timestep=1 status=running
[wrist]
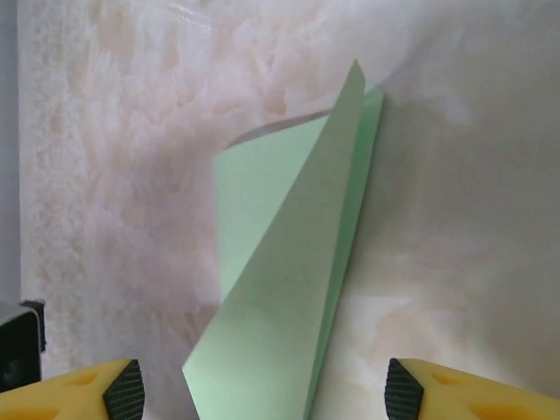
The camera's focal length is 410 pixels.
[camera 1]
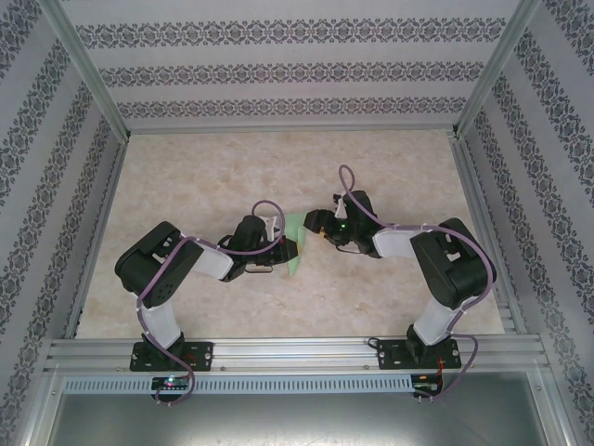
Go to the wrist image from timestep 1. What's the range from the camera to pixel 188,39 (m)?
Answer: Around 0.210m.
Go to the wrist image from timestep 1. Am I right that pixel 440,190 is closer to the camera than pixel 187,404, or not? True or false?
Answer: True.
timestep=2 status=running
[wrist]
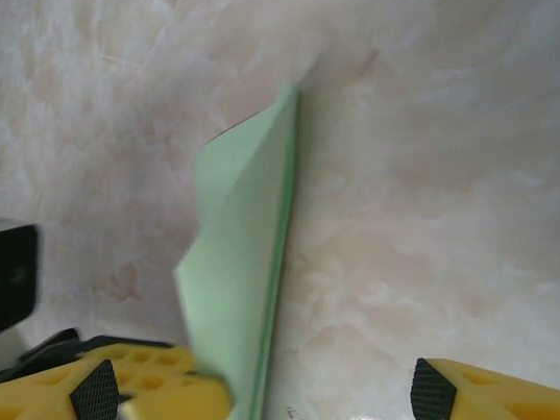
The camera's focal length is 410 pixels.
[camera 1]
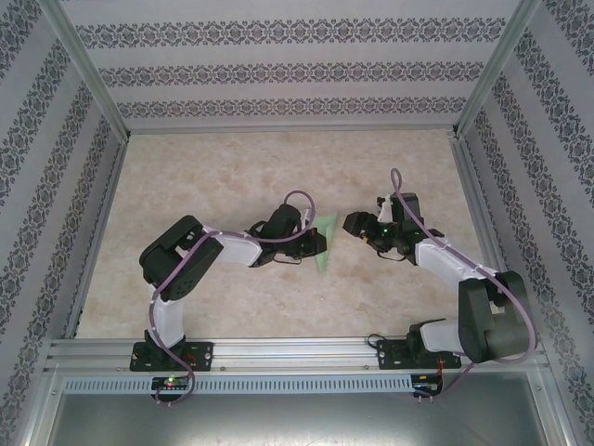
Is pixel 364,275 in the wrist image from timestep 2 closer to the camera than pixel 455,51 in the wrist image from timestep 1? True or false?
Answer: False.
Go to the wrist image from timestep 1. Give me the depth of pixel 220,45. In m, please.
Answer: Around 0.188m.
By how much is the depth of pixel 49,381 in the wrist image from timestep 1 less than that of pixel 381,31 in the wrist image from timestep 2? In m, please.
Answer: 0.080m.
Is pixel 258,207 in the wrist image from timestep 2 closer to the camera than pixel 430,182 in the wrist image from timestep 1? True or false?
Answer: False.
